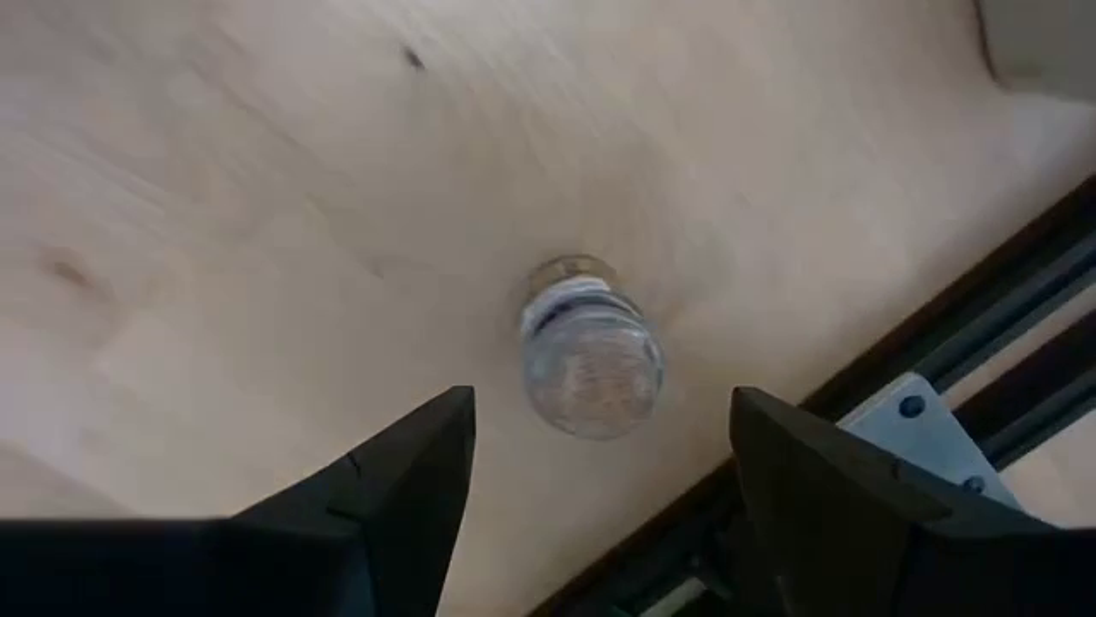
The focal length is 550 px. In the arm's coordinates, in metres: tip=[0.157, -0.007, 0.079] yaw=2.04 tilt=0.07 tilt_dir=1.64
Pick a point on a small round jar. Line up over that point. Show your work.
Small round jar: pixel (589, 350)
Going straight down, the gripper lands at: (578, 315)
Gap right in the image ≈ 0.002 m
Gap up in the image ≈ -0.007 m
Image right, in the arm's axes = (cos(yaw), sin(yaw)) = (cos(2.04), sin(2.04)) = (-0.452, 0.892)
Image up, in the arm's axes = (-sin(yaw), cos(yaw)) = (-0.892, -0.452)
Move = gap right × image right + gap up × image up = 0.002 × (-0.452, 0.892) + (-0.007) × (-0.892, -0.452) = (0.005, 0.005) m
New position = tip + move = (0.157, -0.007) + (0.005, 0.005) = (0.162, -0.002) m
Distance to move = √(0.005² + 0.005²) = 0.007 m
Lined up already (within 0.02 m)? 0.007 < 0.02, so yes
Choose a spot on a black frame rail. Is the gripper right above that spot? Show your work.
Black frame rail: pixel (959, 326)
Going straight down, the gripper lands at: (578, 315)
Gap right in the image ≈ 0.143 m
Gap up in the image ≈ -0.022 m
Image right, in the arm's axes = (cos(yaw), sin(yaw)) = (cos(2.04), sin(2.04)) = (-0.452, 0.892)
Image up, in the arm's axes = (-sin(yaw), cos(yaw)) = (-0.892, -0.452)
Move = gap right × image right + gap up × image up = 0.143 × (-0.452, 0.892) + (-0.022) × (-0.892, -0.452) = (-0.045, 0.138) m
New position = tip + move = (0.157, -0.007) + (-0.045, 0.138) = (0.112, 0.131) m
Distance to move = √((-0.045)² + 0.138²) = 0.145 m
Lined up (within 0.02 m)? 0.145 ≥ 0.02, so no
